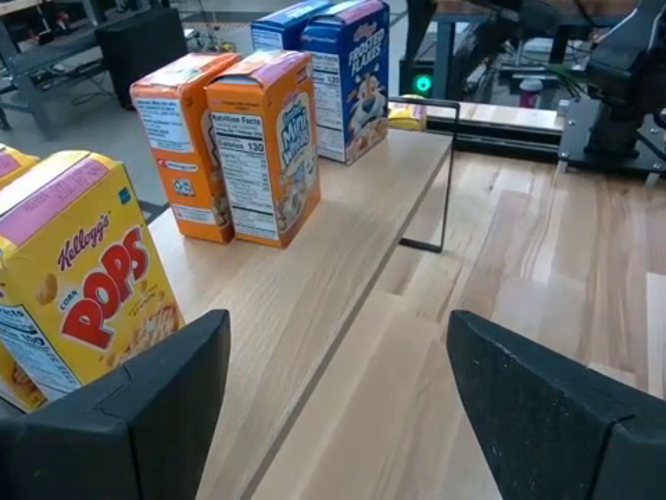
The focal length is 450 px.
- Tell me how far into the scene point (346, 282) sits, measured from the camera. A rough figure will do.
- 302 mm
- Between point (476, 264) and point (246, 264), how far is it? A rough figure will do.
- 302 mm
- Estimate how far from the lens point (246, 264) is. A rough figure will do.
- 321 mm
